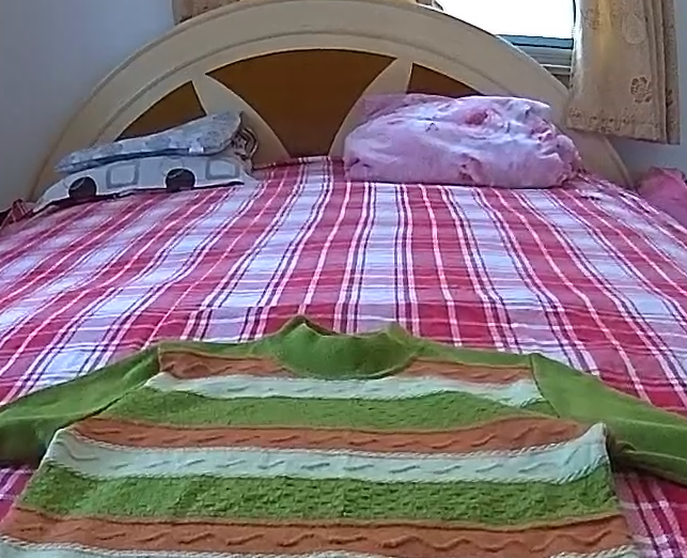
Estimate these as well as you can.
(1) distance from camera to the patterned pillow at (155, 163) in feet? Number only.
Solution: 5.6
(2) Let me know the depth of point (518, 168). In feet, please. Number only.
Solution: 4.8
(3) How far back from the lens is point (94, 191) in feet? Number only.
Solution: 5.5
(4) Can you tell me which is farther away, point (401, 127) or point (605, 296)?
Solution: point (401, 127)
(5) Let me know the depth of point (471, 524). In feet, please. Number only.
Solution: 1.2
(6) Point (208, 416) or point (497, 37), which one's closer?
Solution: point (208, 416)
